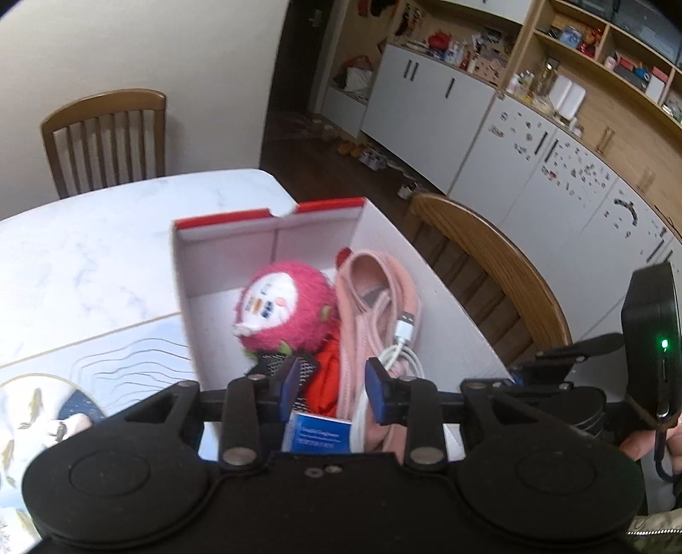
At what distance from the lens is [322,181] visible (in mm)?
2040

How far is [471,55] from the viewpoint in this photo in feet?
5.260

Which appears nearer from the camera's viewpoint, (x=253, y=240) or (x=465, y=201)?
(x=253, y=240)

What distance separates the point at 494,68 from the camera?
1.430 meters

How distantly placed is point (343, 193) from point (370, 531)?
205.1 cm

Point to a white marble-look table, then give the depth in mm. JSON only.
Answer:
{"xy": [85, 255], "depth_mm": 321}

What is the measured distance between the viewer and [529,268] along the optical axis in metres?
0.492

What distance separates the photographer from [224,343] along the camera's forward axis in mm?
302

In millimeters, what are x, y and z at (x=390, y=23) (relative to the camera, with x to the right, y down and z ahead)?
(413, -2020, 1755)

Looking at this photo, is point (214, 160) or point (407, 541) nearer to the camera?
point (407, 541)

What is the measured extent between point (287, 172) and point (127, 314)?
189.2 cm

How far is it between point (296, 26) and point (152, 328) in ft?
9.514

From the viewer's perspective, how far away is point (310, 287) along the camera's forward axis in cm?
26.4

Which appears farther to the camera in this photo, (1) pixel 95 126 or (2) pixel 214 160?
(2) pixel 214 160

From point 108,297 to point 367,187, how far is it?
2009 mm

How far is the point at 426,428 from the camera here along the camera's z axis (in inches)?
2.79

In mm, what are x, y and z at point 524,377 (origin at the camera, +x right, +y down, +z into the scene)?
(151, 71, 216)

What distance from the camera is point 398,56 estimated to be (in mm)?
1799
